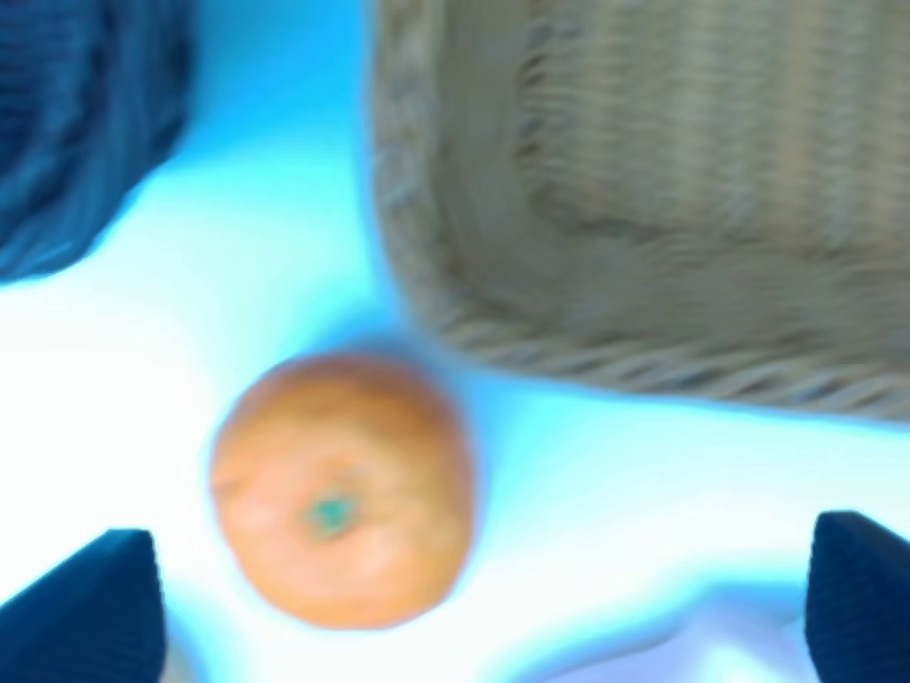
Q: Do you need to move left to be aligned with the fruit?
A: Yes
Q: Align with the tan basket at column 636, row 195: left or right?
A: Right
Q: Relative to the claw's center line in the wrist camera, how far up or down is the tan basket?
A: 23 millimetres up
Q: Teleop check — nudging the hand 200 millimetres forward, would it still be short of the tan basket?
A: No
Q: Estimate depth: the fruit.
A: 202 millimetres
